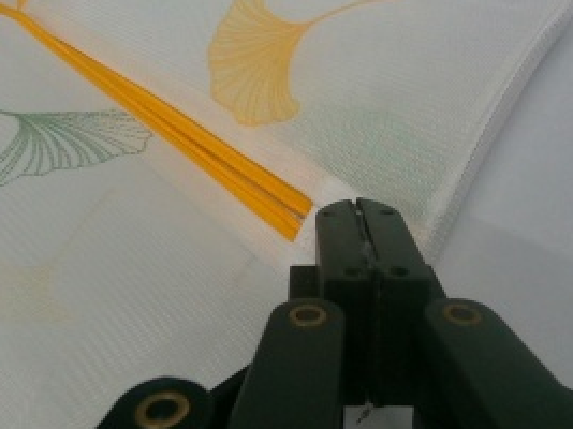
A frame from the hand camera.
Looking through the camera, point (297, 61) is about 5.3 inches away.
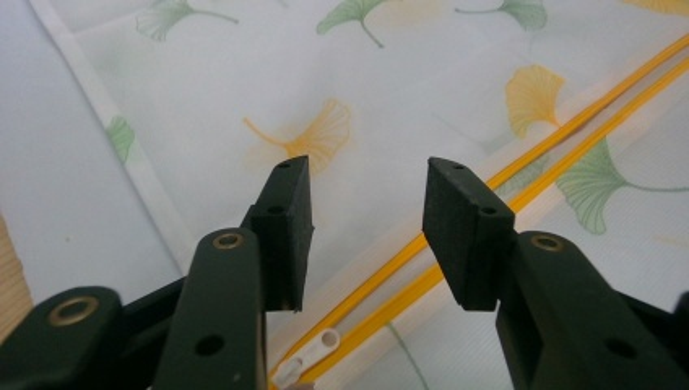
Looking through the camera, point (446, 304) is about 5.5 inches away.
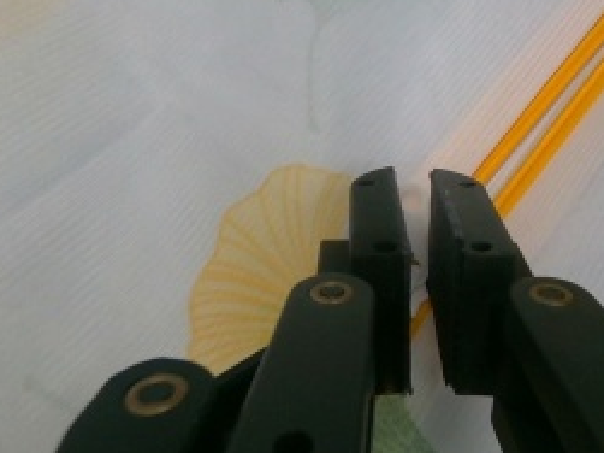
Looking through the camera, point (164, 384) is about 2.4 inches away.
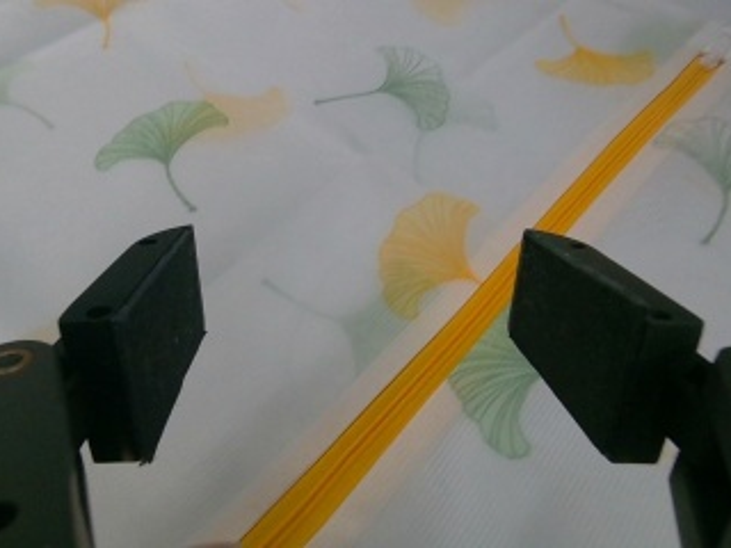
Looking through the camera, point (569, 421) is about 5.9 inches away.
